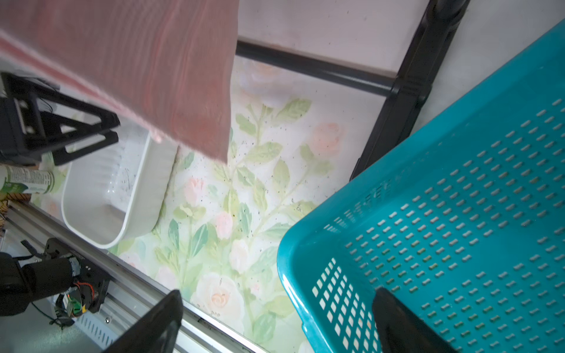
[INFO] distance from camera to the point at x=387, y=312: 8.2cm
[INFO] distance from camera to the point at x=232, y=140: 31.7cm
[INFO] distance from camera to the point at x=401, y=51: 25.0cm
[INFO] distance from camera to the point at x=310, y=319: 15.4cm
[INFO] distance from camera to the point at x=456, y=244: 21.5cm
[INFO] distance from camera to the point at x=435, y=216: 22.3cm
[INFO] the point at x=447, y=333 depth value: 21.1cm
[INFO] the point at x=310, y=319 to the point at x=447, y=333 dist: 17.4cm
